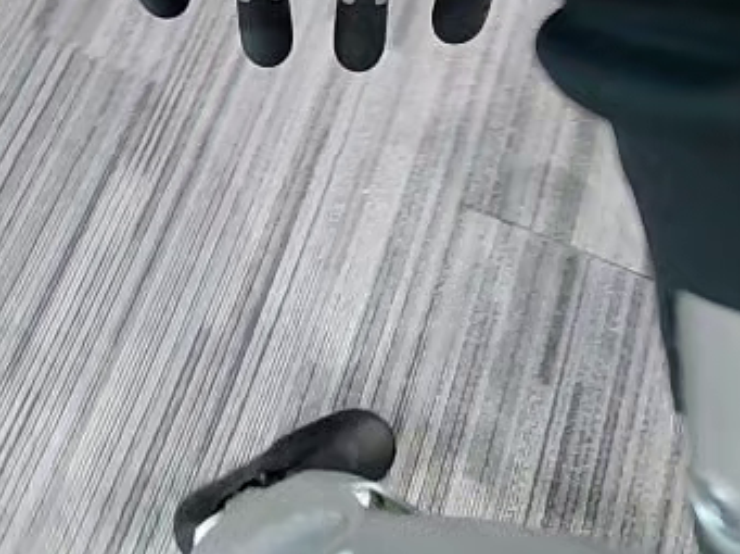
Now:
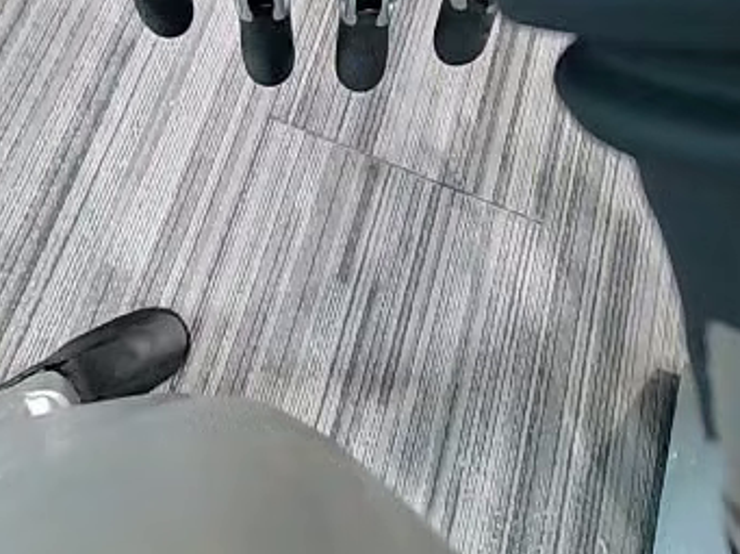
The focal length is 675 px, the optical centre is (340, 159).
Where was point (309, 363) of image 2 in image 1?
[511, 471]
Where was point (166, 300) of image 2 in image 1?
[366, 400]
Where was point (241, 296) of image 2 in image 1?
[442, 396]
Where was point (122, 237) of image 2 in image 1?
[323, 331]
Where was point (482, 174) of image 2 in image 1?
hidden
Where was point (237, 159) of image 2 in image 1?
[432, 249]
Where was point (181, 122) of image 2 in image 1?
[375, 211]
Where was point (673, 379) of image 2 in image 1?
out of view
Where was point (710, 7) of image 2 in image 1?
on the gripper
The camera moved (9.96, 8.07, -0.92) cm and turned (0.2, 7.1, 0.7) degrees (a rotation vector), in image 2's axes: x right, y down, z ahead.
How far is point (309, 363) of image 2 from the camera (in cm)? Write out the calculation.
Match in image 1: (511, 471)
Lens distortion: small
Corrected for the turn = (511, 471) rotated by (-0.2, -7.1, -0.7) degrees = (428, 465)
Disparity in x = 428 - 309 = 119 px
Pixels from centre = 428 - 340 = 88 px
Depth = (focal length * move right - pixels from centre * move ahead) / disparity = (675 * 9.96 - 88 * (-0.92)) / 119 = (6723 - (-80.96)) / 119 = 6803.96 / 119 = 57.2 cm
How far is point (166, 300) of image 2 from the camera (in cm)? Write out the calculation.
Match in image 1: (366, 400)
Lens distortion: small
Corrected for the turn = (366, 400) rotated by (-0.2, -7.1, -0.7) degrees = (285, 403)
Disparity in x = 285 - 166 = 119 px
Pixels from centre = 285 - 340 = -55 px
Depth = (focal length * move right - pixels from centre * move ahead) / disparity = (675 * 9.96 - (-55) * (-0.92)) / 119 = (6723 - 50.6) / 119 = 6672.4 / 119 = 56.1 cm
